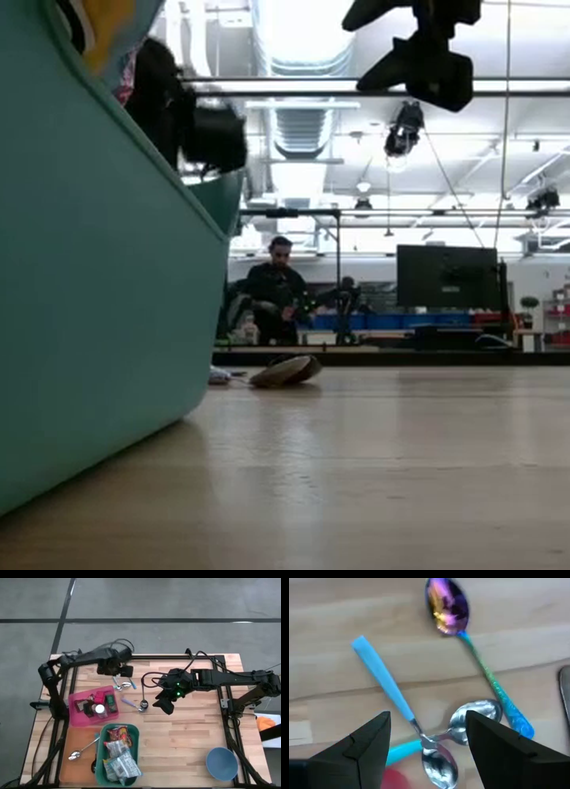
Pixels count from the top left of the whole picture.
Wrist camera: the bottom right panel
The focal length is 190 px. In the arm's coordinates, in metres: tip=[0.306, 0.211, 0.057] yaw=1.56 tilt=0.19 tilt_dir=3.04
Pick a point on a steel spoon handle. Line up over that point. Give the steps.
Steel spoon handle: at (569, 704)
Spot straight below the gripper: (421, 692)
Error right in the image: about 0.144 m
Error up in the image: about -0.012 m
Image right, in the arm's axes = (cos(yaw), sin(yaw)) = (cos(1.56), sin(1.56)) = (0.011, 1.000)
Image up, in the arm's axes = (-sin(yaw), cos(yaw)) = (-1.000, 0.011)
Move = error right * image right + error up * image up = 0.144 * (0.011, 1.000) + (-0.012) * (-1.000, 0.011) = (0.014, 0.144) m
New position = tip + move = (0.306, 0.211) + (0.014, 0.144) = (0.320, 0.355) m
Length of the move = sqrt(0.014^2 + 0.144^2) = 0.145 m
Lined up before the move (within 0.02 m)? 0.145 >= 0.02, so no
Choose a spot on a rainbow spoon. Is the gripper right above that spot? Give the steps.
Rainbow spoon: at (448, 604)
Spot straight below the gripper: (421, 692)
Error right in the image: about 0.022 m
Error up in the image: about 0.077 m
Image right, in the arm's axes = (cos(yaw), sin(yaw)) = (cos(1.56), sin(1.56)) = (0.011, 1.000)
Image up, in the arm's axes = (-sin(yaw), cos(yaw)) = (-1.000, 0.011)
Move = error right * image right + error up * image up = 0.022 * (0.011, 1.000) + 0.077 * (-1.000, 0.011) = (-0.077, 0.023) m
New position = tip + move = (0.306, 0.211) + (-0.077, 0.023) = (0.229, 0.234) m
Length of the move = sqrt((-0.077)^2 + 0.023^2) = 0.080 m
Lined up (within 0.02 m)? 0.080 >= 0.02, so no
